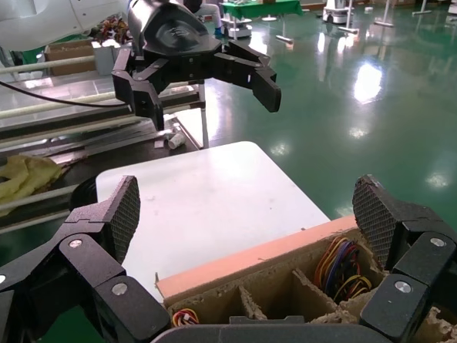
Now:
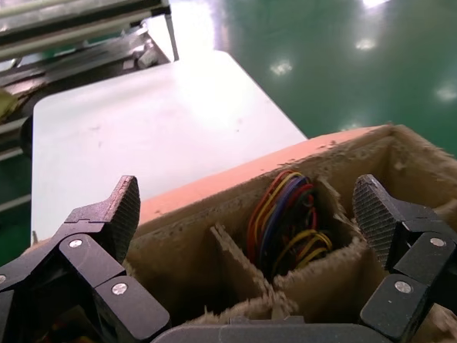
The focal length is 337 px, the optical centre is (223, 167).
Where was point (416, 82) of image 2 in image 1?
[408, 171]
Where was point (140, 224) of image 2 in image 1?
[251, 266]
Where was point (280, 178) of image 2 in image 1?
[335, 241]
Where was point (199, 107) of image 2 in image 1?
[236, 186]
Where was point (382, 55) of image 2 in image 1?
[376, 145]
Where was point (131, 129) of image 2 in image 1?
[181, 202]
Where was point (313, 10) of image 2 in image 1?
[313, 103]
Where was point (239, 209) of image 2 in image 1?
[309, 260]
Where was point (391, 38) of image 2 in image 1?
[383, 131]
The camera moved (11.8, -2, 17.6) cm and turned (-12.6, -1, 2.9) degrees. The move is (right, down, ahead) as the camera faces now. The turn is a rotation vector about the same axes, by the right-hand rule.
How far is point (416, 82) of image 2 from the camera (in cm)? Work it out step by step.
Same point in image 1: (408, 171)
Lens distortion: small
Corrected for the turn = (408, 171) rotated by (12.6, 1, -2.9) degrees = (419, 86)
Parallax in y = 86 - 82 = 4 px, too small to triangulate
Estimated depth ≈ 206.9 cm
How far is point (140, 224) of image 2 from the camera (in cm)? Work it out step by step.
Same point in image 1: (251, 266)
Lens distortion: small
Corrected for the turn = (251, 266) rotated by (12.6, 1, -2.9) degrees = (259, 188)
Parallax in x = 259 - 140 = 119 px
Pixels from centre = 259 - 223 = 36 px
Depth = (focal length · move right - pixels from centre · move ahead) / parallax = (337 · 11.8 - 36 · 17.6) / 119 = (3976.6 - 633.6) / 119 = 3343 / 119 = 28.1 cm
